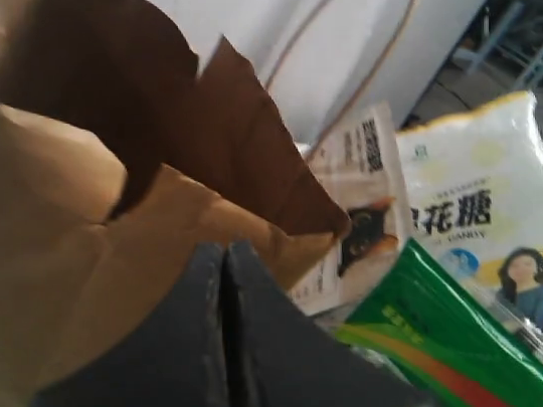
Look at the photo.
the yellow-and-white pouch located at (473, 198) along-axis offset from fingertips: 264 millimeters
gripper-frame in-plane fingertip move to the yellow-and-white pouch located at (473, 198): 201 millimeters right / 93 millimeters down
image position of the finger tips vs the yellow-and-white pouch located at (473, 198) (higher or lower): lower
